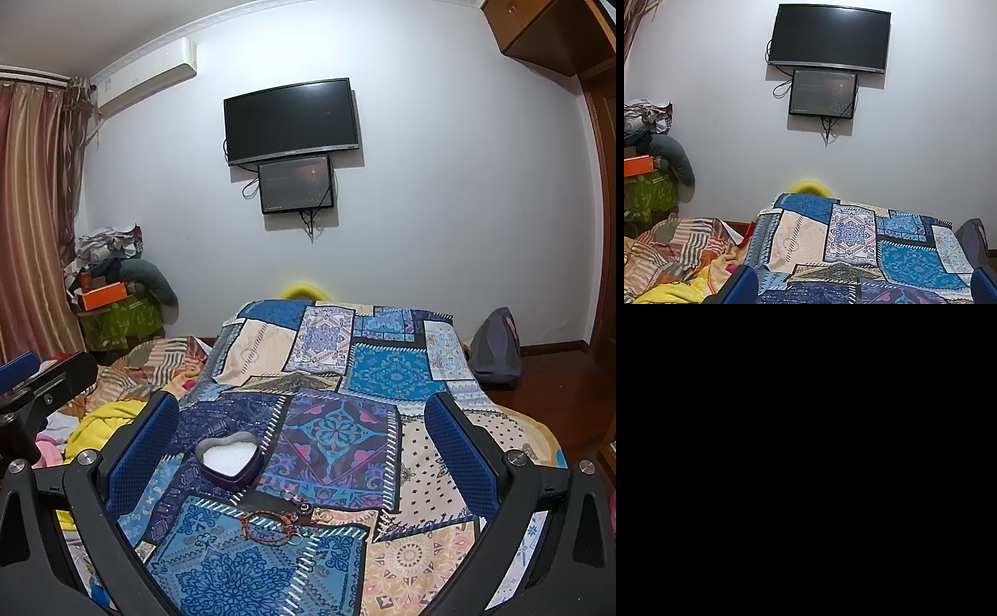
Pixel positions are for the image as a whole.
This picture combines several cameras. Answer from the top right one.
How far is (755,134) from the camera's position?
1.68 meters

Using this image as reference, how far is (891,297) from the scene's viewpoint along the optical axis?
0.43 m

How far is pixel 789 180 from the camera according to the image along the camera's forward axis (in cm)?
169.3

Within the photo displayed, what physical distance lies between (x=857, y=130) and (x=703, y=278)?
1270 mm

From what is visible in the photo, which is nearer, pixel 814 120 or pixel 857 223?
pixel 857 223

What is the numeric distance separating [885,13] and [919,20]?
25.6 cm

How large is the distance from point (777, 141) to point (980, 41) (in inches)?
64.48

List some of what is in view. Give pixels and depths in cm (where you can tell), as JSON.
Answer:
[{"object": "cluttered green bin", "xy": [640, 193]}, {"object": "yellow fabric", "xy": [656, 301]}, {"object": "patchwork cloth", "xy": [896, 259], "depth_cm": 72.7}]

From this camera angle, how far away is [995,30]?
142.6cm

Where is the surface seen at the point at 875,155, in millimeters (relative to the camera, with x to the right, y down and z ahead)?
(423, 16, 1620)

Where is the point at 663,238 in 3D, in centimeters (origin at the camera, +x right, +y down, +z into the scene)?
(-70.6, 35.2, 99.2)

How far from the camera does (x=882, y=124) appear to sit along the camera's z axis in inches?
62.78

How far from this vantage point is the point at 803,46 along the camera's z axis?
1.52m

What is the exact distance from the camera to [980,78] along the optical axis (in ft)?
4.87

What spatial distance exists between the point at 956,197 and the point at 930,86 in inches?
32.17

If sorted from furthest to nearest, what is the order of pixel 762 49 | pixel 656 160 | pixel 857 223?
pixel 762 49
pixel 656 160
pixel 857 223

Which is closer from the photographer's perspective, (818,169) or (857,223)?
(857,223)

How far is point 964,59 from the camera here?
1.49m
